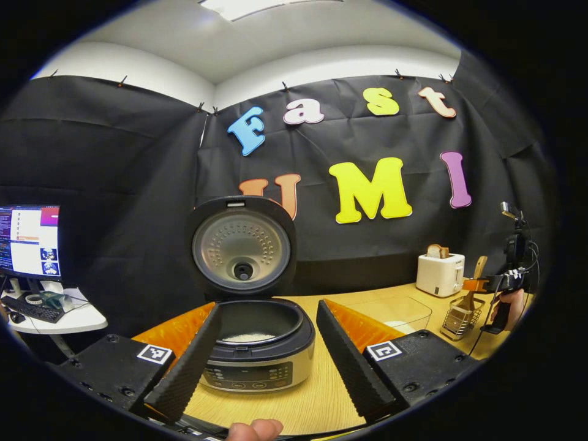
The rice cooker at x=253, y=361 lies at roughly 0.159 meters from the camera.
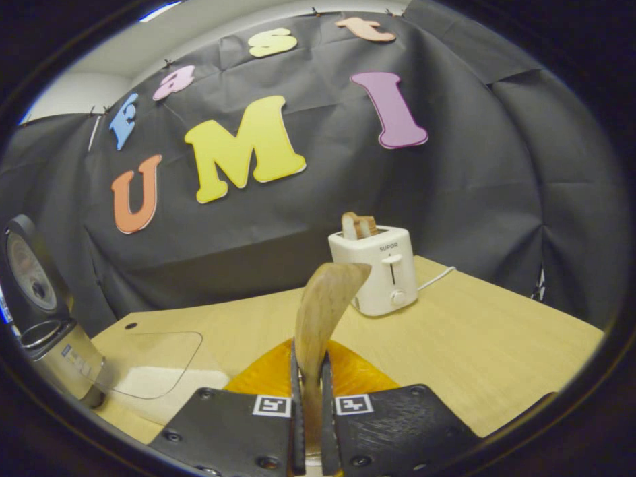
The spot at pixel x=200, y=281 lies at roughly 0.638 meters from the camera.
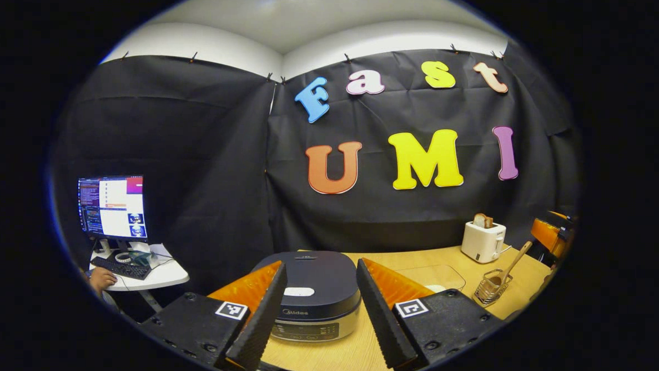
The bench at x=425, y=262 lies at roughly 0.559 meters from the camera.
